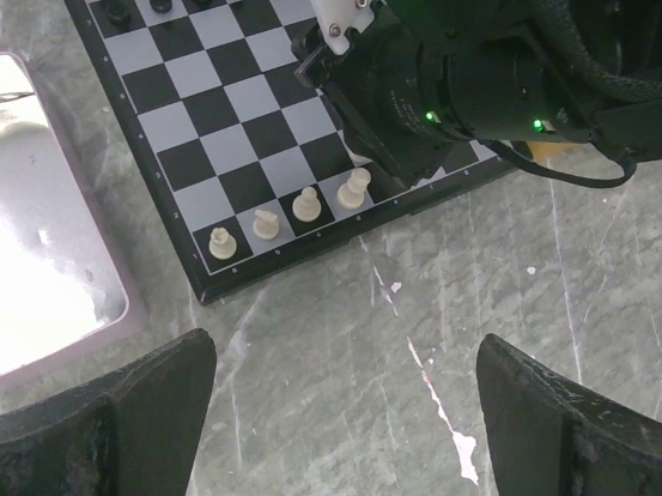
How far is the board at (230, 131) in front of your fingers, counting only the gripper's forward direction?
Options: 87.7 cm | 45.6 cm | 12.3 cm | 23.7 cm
23.7 cm
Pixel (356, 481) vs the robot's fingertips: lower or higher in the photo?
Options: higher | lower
lower
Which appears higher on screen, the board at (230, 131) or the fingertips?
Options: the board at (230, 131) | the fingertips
the board at (230, 131)
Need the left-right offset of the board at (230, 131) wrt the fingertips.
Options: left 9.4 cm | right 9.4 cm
left 9.4 cm
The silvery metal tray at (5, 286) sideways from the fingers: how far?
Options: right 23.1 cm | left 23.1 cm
left 23.1 cm
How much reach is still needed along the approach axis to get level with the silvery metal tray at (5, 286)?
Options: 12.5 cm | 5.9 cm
12.5 cm
